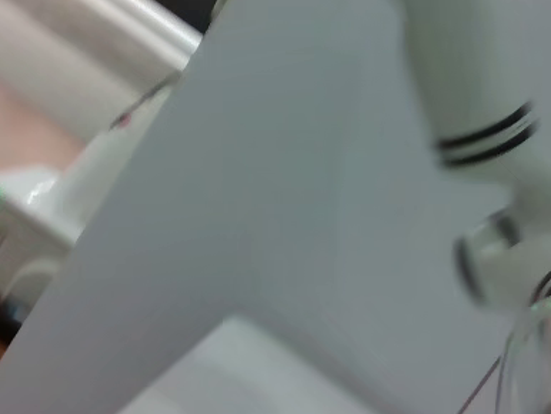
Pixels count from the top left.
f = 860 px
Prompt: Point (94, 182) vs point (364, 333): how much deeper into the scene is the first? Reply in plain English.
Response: Depth-wise, point (94, 182) exceeds point (364, 333) by 1.47 m.

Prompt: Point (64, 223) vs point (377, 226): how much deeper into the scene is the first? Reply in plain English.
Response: Depth-wise, point (64, 223) exceeds point (377, 226) by 1.44 m.

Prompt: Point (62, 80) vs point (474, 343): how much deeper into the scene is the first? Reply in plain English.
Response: Depth-wise, point (62, 80) exceeds point (474, 343) by 3.80 m.

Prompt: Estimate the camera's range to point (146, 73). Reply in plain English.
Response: The camera sees point (146, 73) at a depth of 5.27 m.

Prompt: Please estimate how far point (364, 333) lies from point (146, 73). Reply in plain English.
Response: The distance from point (364, 333) to point (146, 73) is 4.65 m.

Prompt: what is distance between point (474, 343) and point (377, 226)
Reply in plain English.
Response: The distance from point (474, 343) to point (377, 226) is 0.14 m.

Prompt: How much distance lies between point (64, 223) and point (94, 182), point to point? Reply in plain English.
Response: A string stretched from point (64, 223) to point (94, 182) would measure 0.13 m.

